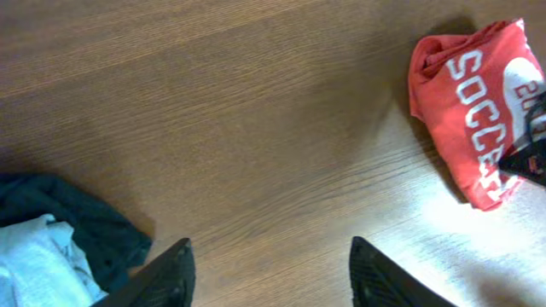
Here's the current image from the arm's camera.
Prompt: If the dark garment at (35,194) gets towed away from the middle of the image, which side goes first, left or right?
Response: left

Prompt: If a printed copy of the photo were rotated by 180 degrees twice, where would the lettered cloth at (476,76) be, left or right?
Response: right

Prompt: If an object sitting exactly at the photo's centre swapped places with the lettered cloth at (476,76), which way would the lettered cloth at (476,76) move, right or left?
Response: left

